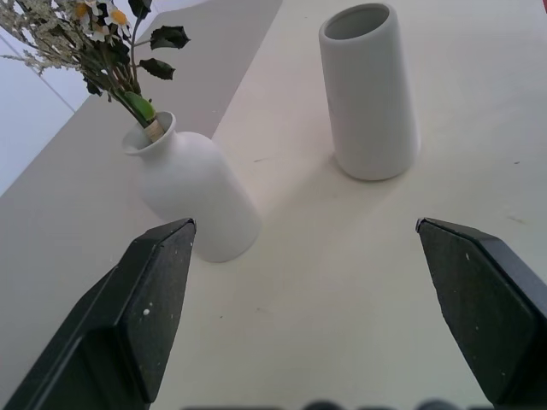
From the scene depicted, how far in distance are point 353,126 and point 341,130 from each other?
0.042 feet

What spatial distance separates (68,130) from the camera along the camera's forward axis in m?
0.64

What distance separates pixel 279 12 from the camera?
61.5 cm

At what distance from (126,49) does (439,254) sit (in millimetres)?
220

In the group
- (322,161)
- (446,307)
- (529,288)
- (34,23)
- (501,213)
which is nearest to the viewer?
(529,288)

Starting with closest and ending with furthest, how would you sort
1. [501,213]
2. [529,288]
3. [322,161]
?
1. [529,288]
2. [501,213]
3. [322,161]

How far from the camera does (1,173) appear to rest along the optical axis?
0.56 meters

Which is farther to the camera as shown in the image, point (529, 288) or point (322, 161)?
point (322, 161)

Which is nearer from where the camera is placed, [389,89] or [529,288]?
[529,288]

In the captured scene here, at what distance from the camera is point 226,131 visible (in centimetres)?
45.6

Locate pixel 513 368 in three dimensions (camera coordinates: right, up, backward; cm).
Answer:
(4.7, -3.1, -6.4)

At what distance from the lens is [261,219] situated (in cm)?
34.6

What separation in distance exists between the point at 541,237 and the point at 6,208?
70.3 cm

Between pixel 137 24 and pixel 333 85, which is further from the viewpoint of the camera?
pixel 333 85

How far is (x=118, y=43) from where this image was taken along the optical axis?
0.21m

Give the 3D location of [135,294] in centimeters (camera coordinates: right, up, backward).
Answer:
(-2.6, -1.6, -6.3)

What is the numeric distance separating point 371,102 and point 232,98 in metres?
0.28

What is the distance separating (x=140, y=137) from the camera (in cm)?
26.5

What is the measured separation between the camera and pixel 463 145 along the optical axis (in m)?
0.31

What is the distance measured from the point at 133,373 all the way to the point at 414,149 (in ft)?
1.01

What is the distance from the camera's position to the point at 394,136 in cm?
29.3

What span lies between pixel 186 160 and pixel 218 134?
0.20 m

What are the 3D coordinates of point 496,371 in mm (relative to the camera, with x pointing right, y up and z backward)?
(47, -35, -69)
